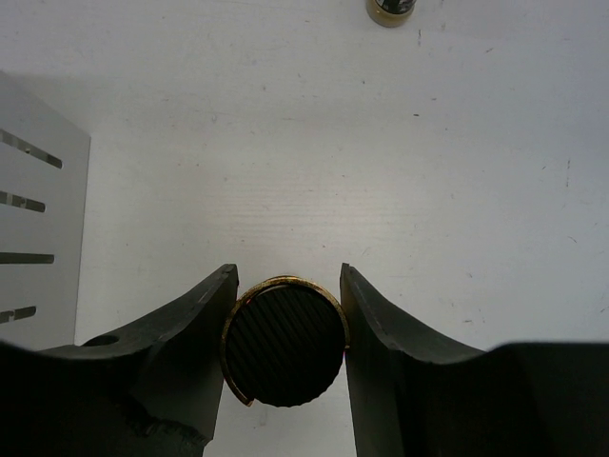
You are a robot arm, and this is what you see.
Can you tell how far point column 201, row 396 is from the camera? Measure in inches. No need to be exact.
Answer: 4 in
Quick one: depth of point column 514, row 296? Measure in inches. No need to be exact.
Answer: 12 in
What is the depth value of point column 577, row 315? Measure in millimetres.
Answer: 311 mm
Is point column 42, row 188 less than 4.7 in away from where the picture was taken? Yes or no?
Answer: no
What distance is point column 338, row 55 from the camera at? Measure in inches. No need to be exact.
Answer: 12 in
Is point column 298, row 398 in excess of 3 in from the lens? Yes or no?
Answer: yes
